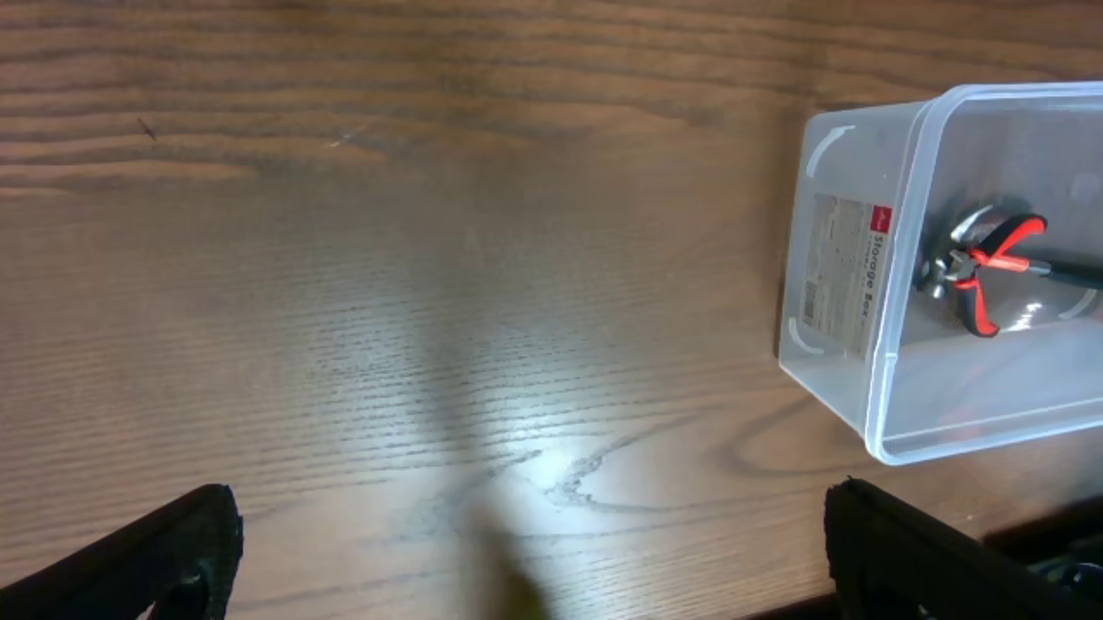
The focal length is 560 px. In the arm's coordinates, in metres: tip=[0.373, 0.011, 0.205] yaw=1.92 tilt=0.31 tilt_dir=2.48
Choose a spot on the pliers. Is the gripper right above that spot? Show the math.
Pliers: pixel (986, 255)
Where the gripper would land: (446, 260)
Gap right in the picture ≈ 0.333 m
Gap up in the picture ≈ -0.004 m
Picture right, in the arm's axes = (cos(yaw), sin(yaw)) = (cos(1.92), sin(1.92)) = (-0.342, 0.940)
Picture up, in the arm's axes = (-sin(yaw), cos(yaw)) = (-0.940, -0.342)
Move = gap right · picture right + gap up · picture up = 0.333 · (-0.342, 0.940) + (-0.004) · (-0.940, -0.342) = (-0.110, 0.314) m
New position = tip + move = (0.373, 0.011) + (-0.110, 0.314) = (0.263, 0.325) m
Distance to move = √((-0.110)² + 0.314²) = 0.333 m
Lined up (within 0.02 m)? 0.333 ≥ 0.02, so no
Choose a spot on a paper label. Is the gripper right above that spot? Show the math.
Paper label: pixel (848, 243)
Where the gripper would land: (446, 260)
Gap right in the picture ≈ 0.201 m
Gap up in the picture ≈ 0.012 m
Picture right, in the arm's axes = (cos(yaw), sin(yaw)) = (cos(1.92), sin(1.92)) = (-0.342, 0.940)
Picture up, in the arm's axes = (-sin(yaw), cos(yaw)) = (-0.940, -0.342)
Move = gap right · picture right + gap up · picture up = 0.201 · (-0.342, 0.940) + 0.012 · (-0.940, -0.342) = (-0.080, 0.185) m
New position = tip + move = (0.373, 0.011) + (-0.080, 0.185) = (0.293, 0.196) m
Distance to move = √((-0.080)² + 0.185²) = 0.202 m
Lined up (within 0.02 m)? 0.202 ≥ 0.02, so no
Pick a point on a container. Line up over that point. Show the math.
Container: pixel (943, 393)
Where the gripper would land: (446, 260)
Gap right in the picture ≈ 0.366 m
Gap up in the picture ≈ -0.118 m
Picture right, in the arm's axes = (cos(yaw), sin(yaw)) = (cos(1.92), sin(1.92)) = (-0.342, 0.940)
Picture up, in the arm's axes = (-sin(yaw), cos(yaw)) = (-0.940, -0.342)
Move = gap right · picture right + gap up · picture up = 0.366 · (-0.342, 0.940) + (-0.118) · (-0.940, -0.342) = (-0.014, 0.384) m
New position = tip + move = (0.373, 0.011) + (-0.014, 0.384) = (0.359, 0.395) m
Distance to move = √((-0.014)² + 0.384²) = 0.384 m
Already lined up (within 0.02 m)? 0.384 ≥ 0.02, so no
